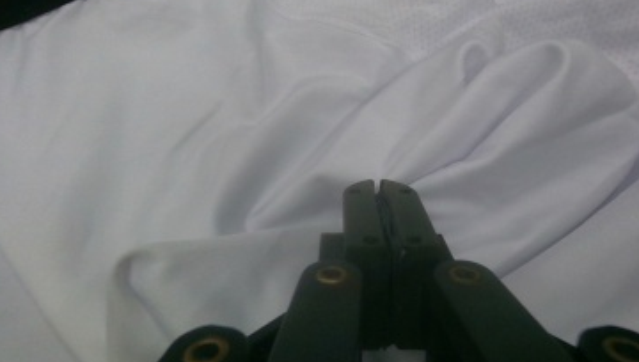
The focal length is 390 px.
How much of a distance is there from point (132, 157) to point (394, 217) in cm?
9.9

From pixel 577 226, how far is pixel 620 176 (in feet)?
0.088

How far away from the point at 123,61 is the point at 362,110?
105 mm

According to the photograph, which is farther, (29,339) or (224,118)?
(224,118)

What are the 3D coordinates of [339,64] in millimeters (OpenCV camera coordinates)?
(9, -48, 160)

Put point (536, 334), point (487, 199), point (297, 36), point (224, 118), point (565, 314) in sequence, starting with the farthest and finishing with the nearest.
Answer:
point (297, 36), point (224, 118), point (487, 199), point (565, 314), point (536, 334)

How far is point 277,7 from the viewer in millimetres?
180

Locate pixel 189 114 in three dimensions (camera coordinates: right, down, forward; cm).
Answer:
(-4.9, -2.5, 14.8)

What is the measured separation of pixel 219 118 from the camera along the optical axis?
147 mm

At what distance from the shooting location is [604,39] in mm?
168

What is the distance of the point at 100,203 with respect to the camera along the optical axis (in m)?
0.129

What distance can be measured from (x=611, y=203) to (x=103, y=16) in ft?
0.691

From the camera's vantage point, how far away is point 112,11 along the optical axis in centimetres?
17.9

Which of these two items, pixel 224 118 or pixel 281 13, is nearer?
pixel 224 118

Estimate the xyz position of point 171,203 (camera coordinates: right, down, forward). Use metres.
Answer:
(-0.049, 0.007, 0.129)

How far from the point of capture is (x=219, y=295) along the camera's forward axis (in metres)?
0.106

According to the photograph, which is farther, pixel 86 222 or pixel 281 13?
pixel 281 13

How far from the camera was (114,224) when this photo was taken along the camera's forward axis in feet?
0.410

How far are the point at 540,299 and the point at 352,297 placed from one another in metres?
0.057

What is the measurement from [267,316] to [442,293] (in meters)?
0.047

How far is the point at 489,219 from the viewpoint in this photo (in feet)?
0.346

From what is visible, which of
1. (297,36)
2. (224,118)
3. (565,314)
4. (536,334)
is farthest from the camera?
(297,36)

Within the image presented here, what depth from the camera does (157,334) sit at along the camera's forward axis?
4.26 inches
